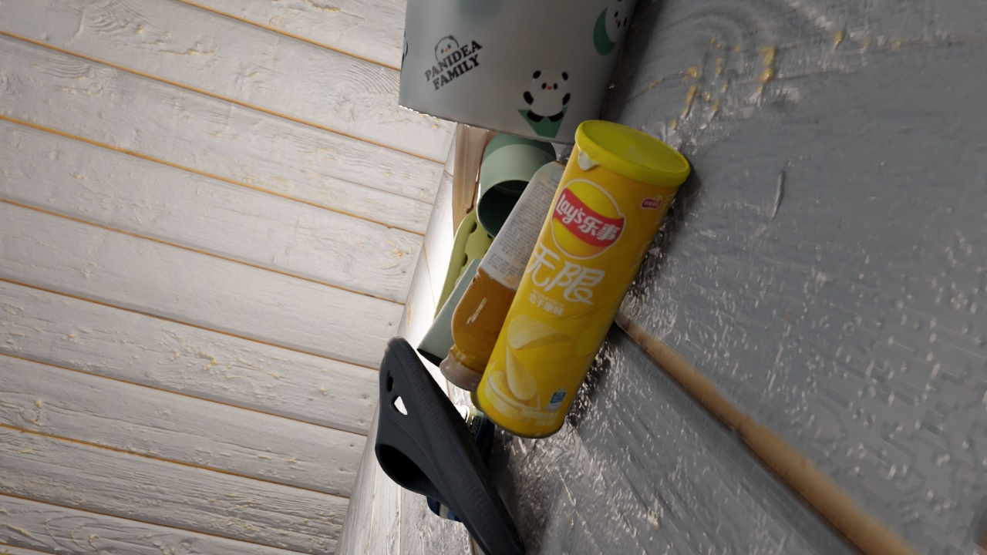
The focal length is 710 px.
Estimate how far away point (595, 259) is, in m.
0.433
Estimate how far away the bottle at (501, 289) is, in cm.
55.2
